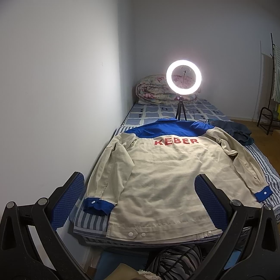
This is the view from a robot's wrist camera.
Depth comparison of the spot at pixel (240, 86) and the spot at pixel (213, 46): the farther is the spot at pixel (240, 86).
The straight-line distance between the spot at pixel (88, 113) and the jacket at (159, 172) is 39.2 cm.
The spot at pixel (142, 196) is at a depth of 43.8 cm.
The estimated depth of the jacket at (159, 172) from the camera is 52.1 cm.
Seen from the camera, the spot at pixel (92, 140) lies at a depth of 58.1 cm.
The spot at pixel (88, 113) has a depth from the camera of 53.2 cm.
